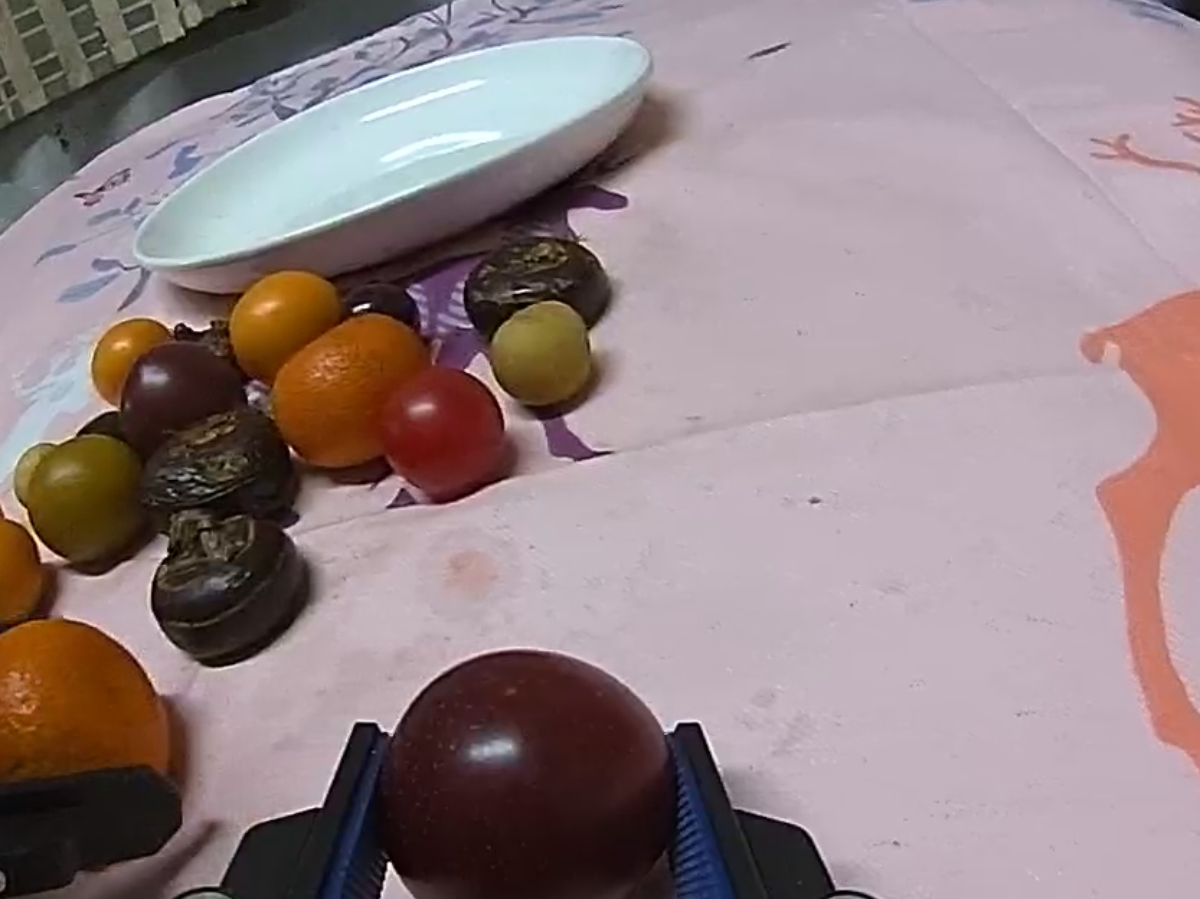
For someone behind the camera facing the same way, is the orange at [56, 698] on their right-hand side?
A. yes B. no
B
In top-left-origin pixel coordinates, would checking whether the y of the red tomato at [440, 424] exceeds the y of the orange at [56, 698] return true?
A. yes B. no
B
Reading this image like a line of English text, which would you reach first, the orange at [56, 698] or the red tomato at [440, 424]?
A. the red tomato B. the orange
B
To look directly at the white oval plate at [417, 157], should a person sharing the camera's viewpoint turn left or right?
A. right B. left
B
